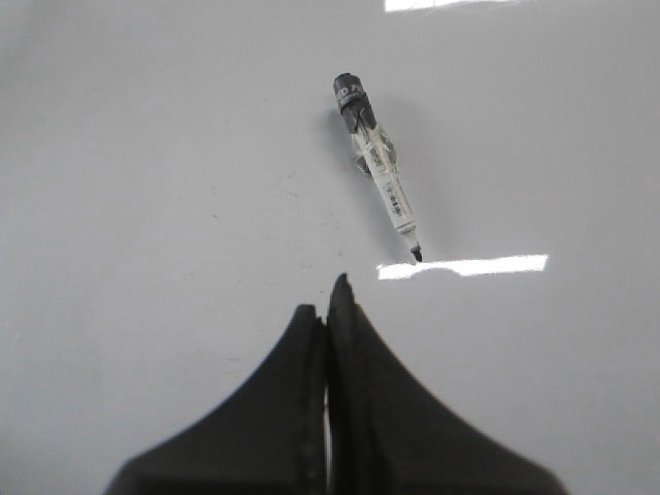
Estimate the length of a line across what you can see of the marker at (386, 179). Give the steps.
Real size ~ 12.6 cm
Edge pixels: (336, 79), (419, 245)
Size in the image = sqrt((419 - 336)**2 + (245 - 79)**2) = 186 px
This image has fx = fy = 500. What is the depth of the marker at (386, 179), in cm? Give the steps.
Distance = focal length * real size / size in the image = 500 * 12.6 / 186 = 33.9 cm
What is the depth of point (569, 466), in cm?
32.5
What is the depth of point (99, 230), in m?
0.361
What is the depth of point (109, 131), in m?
0.371
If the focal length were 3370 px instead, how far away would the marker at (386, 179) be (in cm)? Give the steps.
Distance = focal length * real size / size in the image = 3370 * 12.6 / 186 = 228.3 cm
